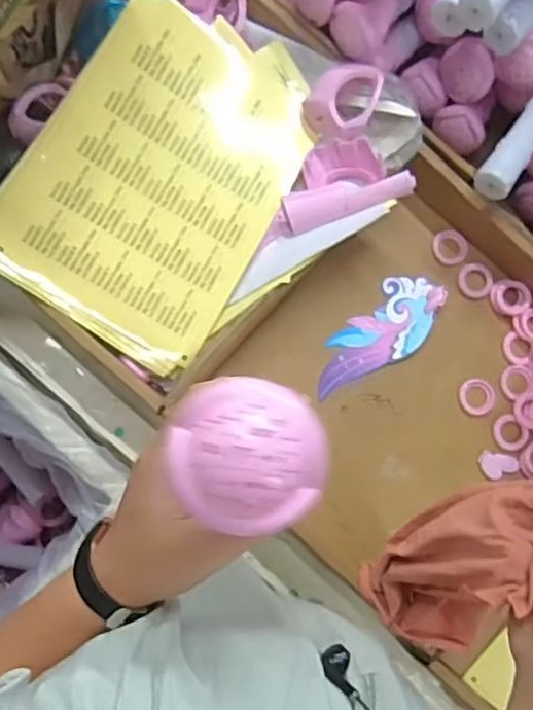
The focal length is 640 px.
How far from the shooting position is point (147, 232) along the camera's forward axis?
0.633m

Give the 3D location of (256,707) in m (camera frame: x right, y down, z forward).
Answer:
(-0.004, 0.147, 0.249)

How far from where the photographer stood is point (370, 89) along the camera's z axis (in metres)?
0.667

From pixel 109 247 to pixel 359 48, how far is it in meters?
0.304

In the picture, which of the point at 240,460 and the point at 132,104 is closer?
the point at 240,460

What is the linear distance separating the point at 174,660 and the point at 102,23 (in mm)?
596

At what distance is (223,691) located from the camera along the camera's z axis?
9.74 inches

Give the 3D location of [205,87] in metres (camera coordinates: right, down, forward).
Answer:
(-0.061, -0.255, 0.675)

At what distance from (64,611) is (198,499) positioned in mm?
150

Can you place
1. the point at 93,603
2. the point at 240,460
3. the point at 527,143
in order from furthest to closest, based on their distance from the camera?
the point at 527,143 > the point at 93,603 > the point at 240,460

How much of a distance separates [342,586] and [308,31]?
55.3 centimetres

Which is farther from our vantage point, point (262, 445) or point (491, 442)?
point (491, 442)

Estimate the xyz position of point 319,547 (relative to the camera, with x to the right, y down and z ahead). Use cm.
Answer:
(5.3, 19.2, 61.9)

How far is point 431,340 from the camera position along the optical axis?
0.693 meters

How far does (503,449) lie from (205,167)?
41.4 cm

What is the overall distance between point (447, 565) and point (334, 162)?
0.403 m

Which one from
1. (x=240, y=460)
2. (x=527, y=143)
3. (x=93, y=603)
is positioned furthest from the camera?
(x=527, y=143)

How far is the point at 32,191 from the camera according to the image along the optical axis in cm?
61.1

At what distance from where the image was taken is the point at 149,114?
648mm

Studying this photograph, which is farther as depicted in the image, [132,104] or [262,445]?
[132,104]

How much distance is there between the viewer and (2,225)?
594mm

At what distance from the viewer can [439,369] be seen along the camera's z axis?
0.685 m

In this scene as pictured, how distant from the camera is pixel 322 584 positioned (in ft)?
2.013
